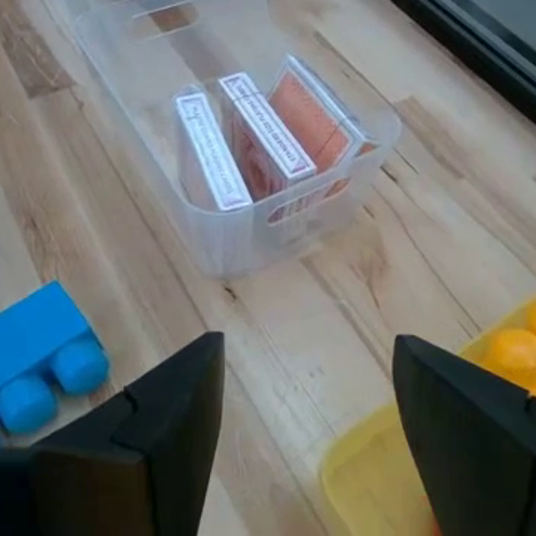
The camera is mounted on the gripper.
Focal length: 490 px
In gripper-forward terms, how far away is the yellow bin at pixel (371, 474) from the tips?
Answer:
111 mm
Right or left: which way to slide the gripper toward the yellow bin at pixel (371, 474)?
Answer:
Right
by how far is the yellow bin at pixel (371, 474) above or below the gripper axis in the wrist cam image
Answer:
138 mm down
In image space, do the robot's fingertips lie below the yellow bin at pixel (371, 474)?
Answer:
No
